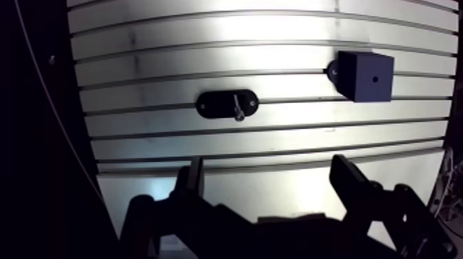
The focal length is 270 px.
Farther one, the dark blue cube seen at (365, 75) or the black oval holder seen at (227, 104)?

The black oval holder

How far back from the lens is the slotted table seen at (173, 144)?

Approximately 48 cm

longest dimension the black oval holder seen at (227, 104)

Approximately 11 cm

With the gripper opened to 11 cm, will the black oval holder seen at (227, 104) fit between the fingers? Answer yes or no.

Yes

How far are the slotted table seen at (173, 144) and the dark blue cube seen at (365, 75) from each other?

Approximately 35 cm

